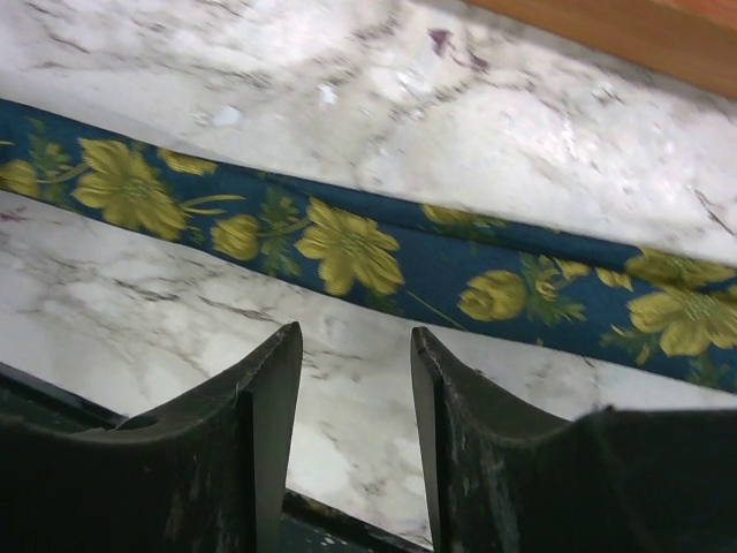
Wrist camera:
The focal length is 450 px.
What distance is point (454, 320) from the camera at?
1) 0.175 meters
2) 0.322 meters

1

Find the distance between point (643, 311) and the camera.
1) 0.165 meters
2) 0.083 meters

1

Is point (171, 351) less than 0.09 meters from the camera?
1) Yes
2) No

2

